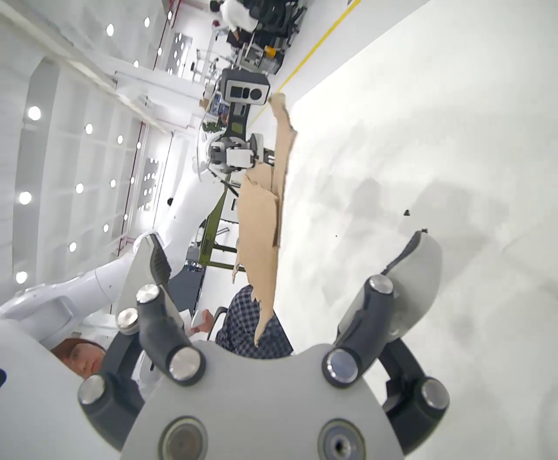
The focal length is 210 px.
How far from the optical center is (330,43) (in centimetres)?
170.5

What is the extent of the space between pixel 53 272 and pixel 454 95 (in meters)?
6.38

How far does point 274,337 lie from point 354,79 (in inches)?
30.98

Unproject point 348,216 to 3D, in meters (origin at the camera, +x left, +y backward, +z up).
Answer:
(-0.119, -0.334, 0.006)

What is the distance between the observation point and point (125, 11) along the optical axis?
4.11 metres

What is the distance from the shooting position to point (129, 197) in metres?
6.07

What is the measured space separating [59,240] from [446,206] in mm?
6163

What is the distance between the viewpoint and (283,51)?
111.30 inches

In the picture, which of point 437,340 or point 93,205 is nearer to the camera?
point 437,340

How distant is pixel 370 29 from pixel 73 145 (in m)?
5.55

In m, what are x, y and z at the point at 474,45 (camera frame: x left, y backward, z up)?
(-0.207, -0.185, 0.180)

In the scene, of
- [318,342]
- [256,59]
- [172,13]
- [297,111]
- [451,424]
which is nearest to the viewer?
[451,424]

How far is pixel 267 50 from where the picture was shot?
2.81 metres

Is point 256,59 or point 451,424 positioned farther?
point 256,59

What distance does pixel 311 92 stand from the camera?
0.56 meters

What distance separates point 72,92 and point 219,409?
5.98 meters

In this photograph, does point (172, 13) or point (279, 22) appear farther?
point (172, 13)

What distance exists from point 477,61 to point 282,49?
3.46 m

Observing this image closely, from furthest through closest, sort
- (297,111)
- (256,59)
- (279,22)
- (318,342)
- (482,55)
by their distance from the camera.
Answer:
(256,59) → (279,22) → (297,111) → (318,342) → (482,55)

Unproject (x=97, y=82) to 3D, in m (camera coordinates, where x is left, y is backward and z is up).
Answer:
(3.588, -3.918, 2.793)

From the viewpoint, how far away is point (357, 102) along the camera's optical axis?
0.36m

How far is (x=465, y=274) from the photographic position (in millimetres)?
169

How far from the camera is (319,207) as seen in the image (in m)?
0.42
